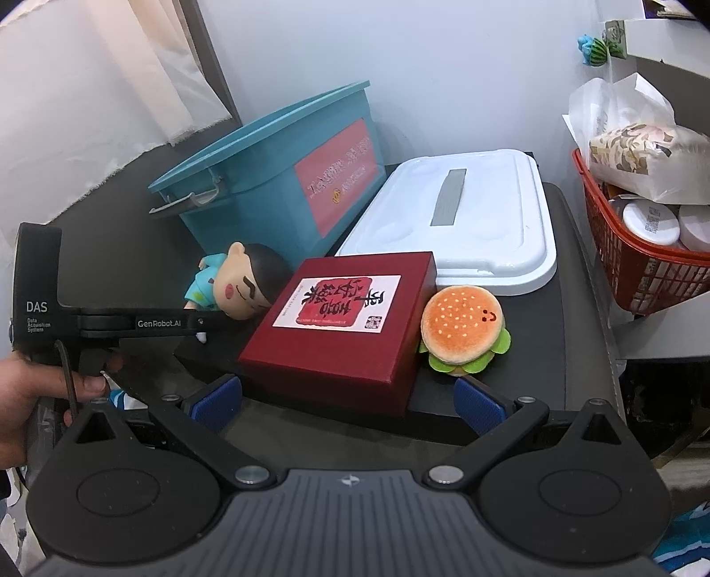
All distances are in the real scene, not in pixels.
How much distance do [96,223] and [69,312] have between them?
17.9 cm

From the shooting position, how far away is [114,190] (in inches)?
11.56

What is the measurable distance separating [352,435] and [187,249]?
299mm

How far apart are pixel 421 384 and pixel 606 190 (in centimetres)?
24.9

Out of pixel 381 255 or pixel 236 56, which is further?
pixel 236 56

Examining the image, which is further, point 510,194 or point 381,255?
point 510,194

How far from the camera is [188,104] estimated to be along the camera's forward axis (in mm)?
381

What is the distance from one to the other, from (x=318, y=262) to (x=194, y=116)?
0.340 meters

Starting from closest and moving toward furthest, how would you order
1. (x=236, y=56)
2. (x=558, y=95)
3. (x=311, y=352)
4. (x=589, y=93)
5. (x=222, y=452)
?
1. (x=222, y=452)
2. (x=311, y=352)
3. (x=589, y=93)
4. (x=558, y=95)
5. (x=236, y=56)

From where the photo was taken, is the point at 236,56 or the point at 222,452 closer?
the point at 222,452

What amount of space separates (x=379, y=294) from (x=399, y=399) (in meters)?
0.068

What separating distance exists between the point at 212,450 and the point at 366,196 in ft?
1.253

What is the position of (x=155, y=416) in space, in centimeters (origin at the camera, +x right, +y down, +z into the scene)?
(-5.1, 3.0, 7.2)

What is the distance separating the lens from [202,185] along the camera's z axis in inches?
10.50

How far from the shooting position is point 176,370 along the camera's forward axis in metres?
0.326

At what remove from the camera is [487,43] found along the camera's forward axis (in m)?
0.312

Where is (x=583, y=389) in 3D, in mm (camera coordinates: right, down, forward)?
(177, 67, 199)

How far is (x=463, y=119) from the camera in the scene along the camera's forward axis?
41.0 cm

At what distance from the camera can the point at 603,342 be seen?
8.89 inches

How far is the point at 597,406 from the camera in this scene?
71 mm

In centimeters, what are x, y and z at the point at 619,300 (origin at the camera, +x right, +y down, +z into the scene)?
(23.4, -0.1, 21.8)

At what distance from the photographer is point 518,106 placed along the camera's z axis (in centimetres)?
36.0

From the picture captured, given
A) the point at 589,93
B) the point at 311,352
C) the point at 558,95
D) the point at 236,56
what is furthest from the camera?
the point at 236,56
